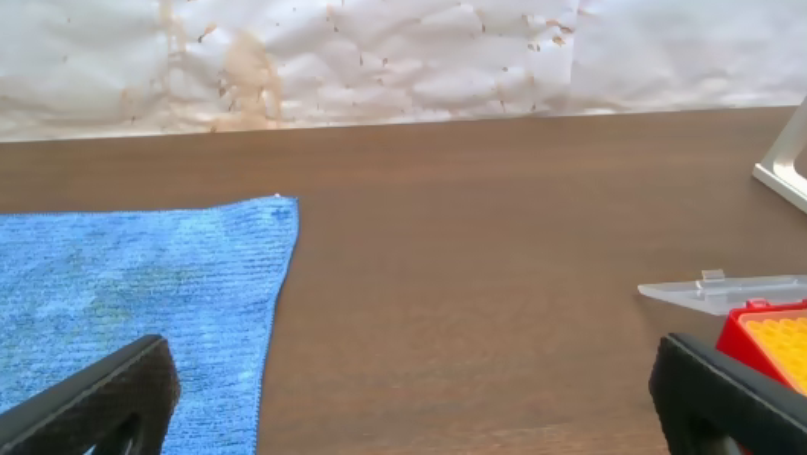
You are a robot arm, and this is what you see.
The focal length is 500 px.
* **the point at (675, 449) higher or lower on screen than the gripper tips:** lower
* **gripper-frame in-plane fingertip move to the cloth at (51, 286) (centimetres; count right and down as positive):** [-27, 16]
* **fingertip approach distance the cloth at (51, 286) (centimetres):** 20
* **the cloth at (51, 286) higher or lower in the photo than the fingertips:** higher
